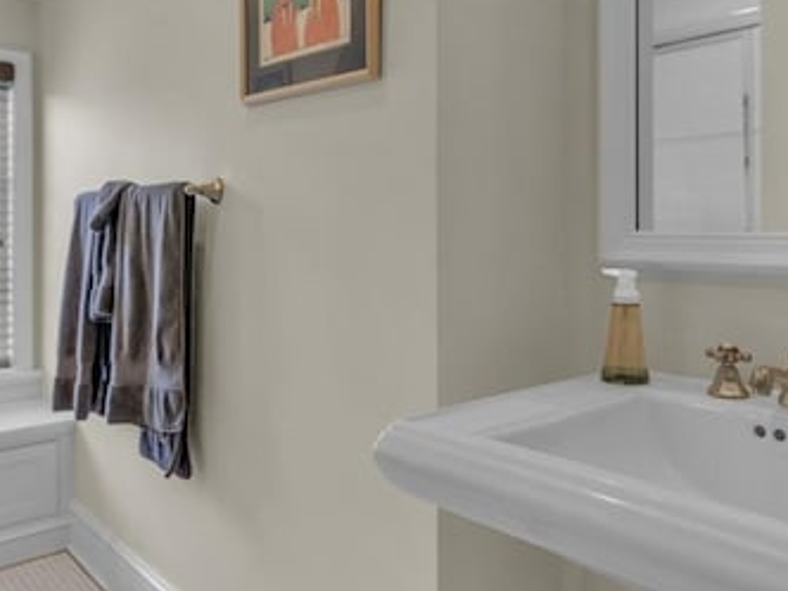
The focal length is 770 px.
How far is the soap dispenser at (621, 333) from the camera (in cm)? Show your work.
Endpoints: (625, 267), (625, 384)
Actual size ~ 20.1 cm
Apparent size = 384 - 267 = 117 px
Depth = focal length * actual size / apparent size = 770 * 20.1 / 117 = 132.3 cm
